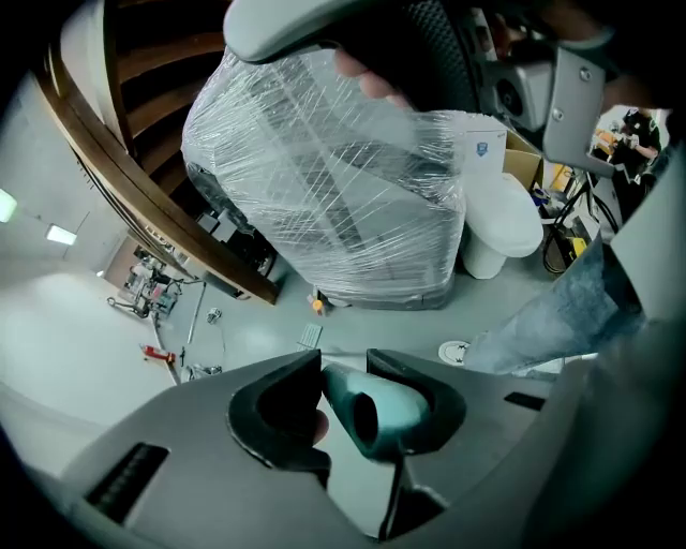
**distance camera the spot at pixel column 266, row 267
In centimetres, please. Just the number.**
157.4

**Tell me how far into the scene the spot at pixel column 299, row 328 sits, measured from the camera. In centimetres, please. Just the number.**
116.2

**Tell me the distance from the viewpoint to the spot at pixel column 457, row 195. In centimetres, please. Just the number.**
35.0

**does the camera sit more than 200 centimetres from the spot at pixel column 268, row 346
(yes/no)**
no

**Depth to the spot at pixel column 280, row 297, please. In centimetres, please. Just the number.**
137.8

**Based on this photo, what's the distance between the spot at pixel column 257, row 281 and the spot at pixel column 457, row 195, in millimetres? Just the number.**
1319

